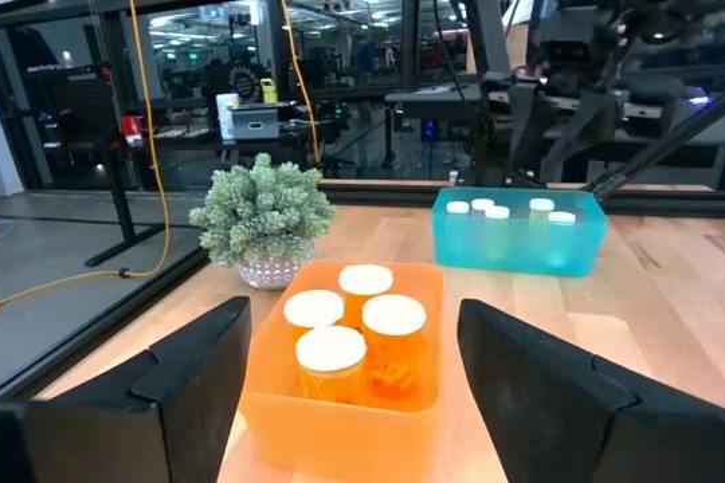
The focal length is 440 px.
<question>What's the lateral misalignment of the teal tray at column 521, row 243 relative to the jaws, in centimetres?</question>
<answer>Right: 21.5 cm</answer>
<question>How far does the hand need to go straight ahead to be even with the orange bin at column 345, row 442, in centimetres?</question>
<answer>~10.1 cm</answer>
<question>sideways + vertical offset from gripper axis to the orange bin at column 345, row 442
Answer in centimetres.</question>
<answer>Right: 0.6 cm and down: 13.8 cm</answer>
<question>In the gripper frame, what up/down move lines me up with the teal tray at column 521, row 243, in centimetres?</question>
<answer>Down: 10.6 cm</answer>
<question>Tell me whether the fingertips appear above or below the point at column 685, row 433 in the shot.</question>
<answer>Above</answer>
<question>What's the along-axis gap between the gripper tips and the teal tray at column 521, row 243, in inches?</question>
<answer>~14.1 in</answer>
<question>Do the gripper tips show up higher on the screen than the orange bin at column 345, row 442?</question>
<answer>Yes</answer>
